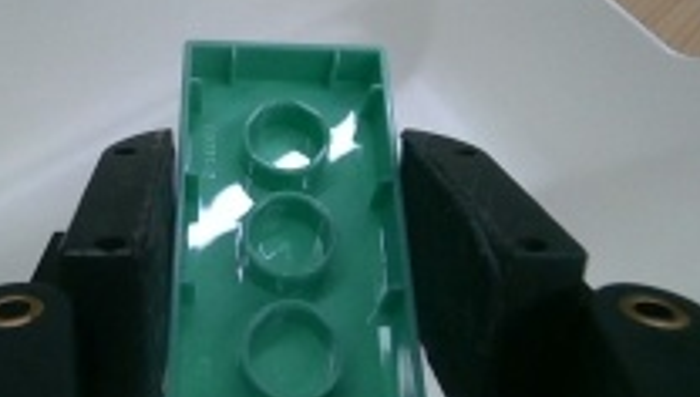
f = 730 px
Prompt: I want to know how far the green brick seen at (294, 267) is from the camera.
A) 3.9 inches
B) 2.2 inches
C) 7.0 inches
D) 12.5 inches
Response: A

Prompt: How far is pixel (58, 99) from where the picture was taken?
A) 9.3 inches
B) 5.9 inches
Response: A

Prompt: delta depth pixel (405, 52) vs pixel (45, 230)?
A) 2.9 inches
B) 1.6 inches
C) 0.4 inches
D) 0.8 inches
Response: A

